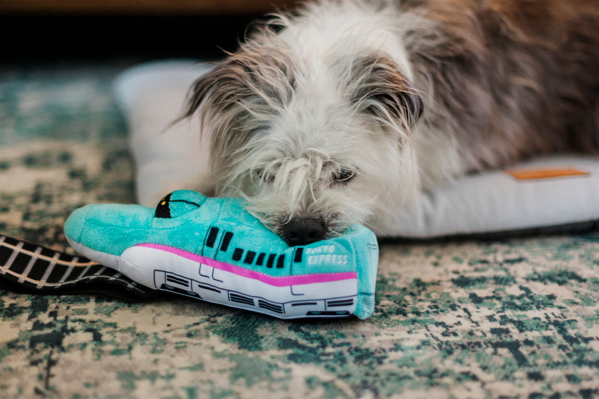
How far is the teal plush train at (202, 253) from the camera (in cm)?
94.4
